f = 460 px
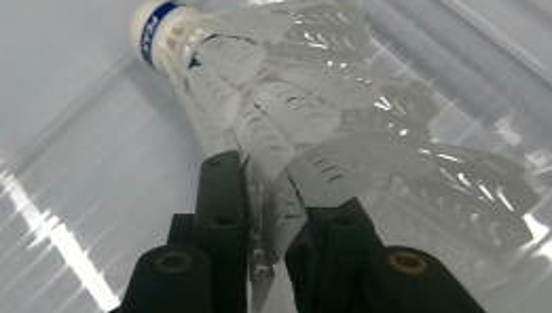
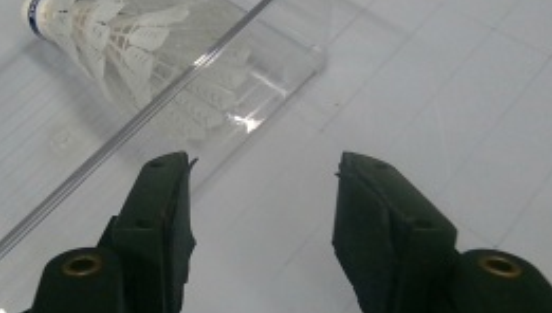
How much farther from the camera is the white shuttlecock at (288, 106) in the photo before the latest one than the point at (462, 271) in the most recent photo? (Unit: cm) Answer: 4.7
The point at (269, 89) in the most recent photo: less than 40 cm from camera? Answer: Yes
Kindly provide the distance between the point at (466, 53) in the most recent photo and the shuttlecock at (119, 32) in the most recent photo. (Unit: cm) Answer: 17.0
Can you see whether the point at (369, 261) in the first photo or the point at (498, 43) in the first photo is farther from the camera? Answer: point at (498, 43) in the first photo
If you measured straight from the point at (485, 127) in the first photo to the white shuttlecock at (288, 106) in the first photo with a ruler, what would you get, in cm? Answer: 8.1
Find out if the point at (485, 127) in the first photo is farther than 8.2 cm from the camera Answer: Yes
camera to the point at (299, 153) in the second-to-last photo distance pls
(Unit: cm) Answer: 11.0
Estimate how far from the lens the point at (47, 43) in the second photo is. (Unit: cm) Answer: 26.4
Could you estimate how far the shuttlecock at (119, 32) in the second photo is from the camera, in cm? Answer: 18.9
